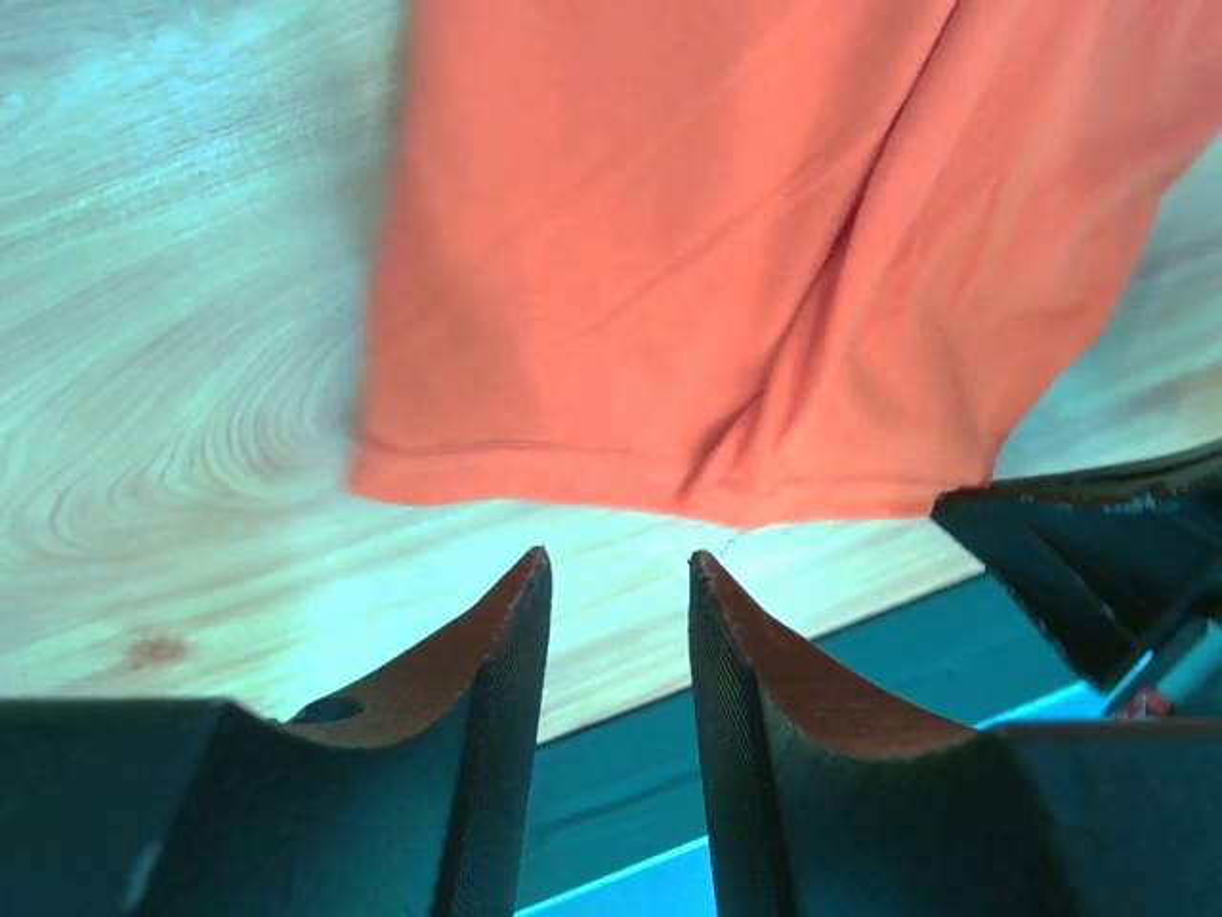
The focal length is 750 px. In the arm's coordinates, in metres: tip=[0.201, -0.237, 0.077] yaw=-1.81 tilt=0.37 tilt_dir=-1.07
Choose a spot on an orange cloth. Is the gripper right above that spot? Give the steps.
Orange cloth: pixel (736, 262)
Going straight down, the gripper lands at: (550, 393)
Error right in the picture ~ 0.051 m
Error up in the picture ~ 0.032 m
Picture right, in the arm's axes = (cos(yaw), sin(yaw)) = (cos(-1.81), sin(-1.81)) = (-0.237, -0.972)
Picture up, in the arm's axes = (-sin(yaw), cos(yaw)) = (0.972, -0.237)
Move = error right * picture right + error up * picture up = 0.051 * (-0.237, -0.972) + 0.032 * (0.972, -0.237) = (0.019, -0.057) m
New position = tip + move = (0.201, -0.237) + (0.019, -0.057) = (0.220, -0.294) m
Distance to move = sqrt(0.019**2 + (-0.057)**2) = 0.060 m
Lined up (within 0.02 m)? 0.060 >= 0.02, so no
